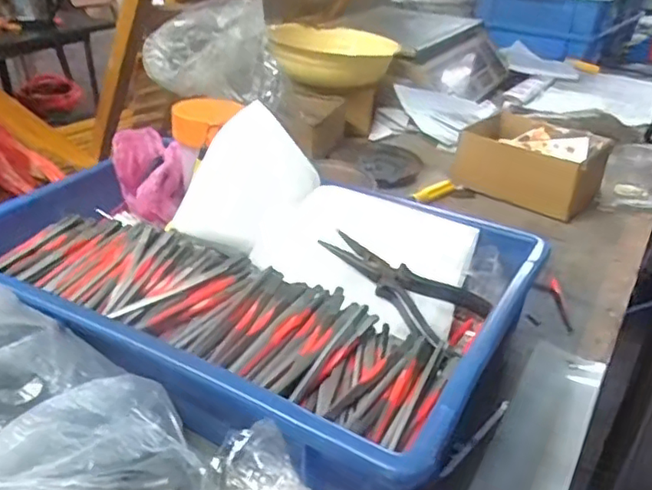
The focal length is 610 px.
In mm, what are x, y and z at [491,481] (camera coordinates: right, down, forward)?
(102, 146, 379)

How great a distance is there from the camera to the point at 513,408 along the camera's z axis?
434mm

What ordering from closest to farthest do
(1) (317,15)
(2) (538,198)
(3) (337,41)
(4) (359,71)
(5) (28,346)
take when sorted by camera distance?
1. (5) (28,346)
2. (2) (538,198)
3. (4) (359,71)
4. (3) (337,41)
5. (1) (317,15)

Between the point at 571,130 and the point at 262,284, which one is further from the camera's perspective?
the point at 571,130

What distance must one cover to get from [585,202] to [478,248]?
0.793ft

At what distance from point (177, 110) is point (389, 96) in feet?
1.406

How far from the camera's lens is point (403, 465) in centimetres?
30.0

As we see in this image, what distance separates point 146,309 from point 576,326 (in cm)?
35.1

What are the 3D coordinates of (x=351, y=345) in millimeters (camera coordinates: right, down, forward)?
(17, 65, 397)

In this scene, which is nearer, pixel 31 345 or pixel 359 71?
pixel 31 345

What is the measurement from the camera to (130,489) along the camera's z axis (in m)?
0.298

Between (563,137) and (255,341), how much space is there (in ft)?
1.675

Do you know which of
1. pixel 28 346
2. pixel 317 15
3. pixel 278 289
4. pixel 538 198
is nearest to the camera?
pixel 28 346

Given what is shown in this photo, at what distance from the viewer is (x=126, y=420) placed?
325 mm

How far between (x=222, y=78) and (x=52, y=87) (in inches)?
77.64

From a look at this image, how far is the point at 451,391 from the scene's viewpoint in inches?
13.63

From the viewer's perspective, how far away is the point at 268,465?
0.338 m

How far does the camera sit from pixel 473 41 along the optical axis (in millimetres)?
1167

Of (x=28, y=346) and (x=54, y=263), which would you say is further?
(x=54, y=263)

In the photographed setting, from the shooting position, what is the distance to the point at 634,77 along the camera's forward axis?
123.7cm

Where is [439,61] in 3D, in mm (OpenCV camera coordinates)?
(230, -370, 1242)

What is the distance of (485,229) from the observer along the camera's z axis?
20.27 inches

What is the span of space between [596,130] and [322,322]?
487 mm
